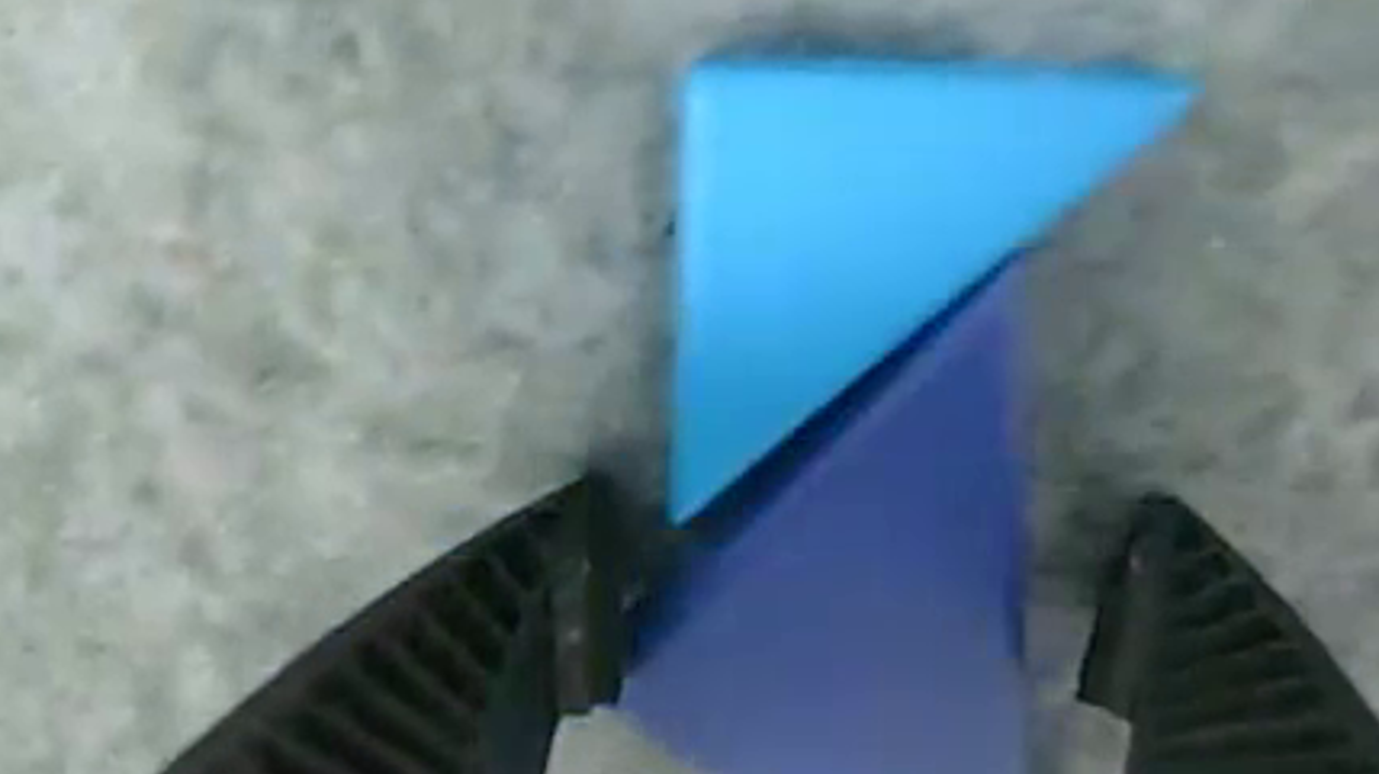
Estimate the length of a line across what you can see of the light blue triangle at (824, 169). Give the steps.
Actual size: about 2.3 cm
Endpoints: (734, 59), (937, 308)
Size in the image = sqrt((937 - 734)^2 + (308 - 59)^2) = 321 px
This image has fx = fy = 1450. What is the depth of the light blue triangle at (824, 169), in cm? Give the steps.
Distance = focal length * actual size / size in the image = 1450 * 2.3 / 321 = 10.4 cm
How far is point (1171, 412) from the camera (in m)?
0.116
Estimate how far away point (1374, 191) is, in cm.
10.9
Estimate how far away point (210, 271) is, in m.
0.110
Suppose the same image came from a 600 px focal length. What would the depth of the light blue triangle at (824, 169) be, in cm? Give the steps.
Distance = focal length * actual size / size in the image = 600 * 2.3 / 321 = 4.3 cm
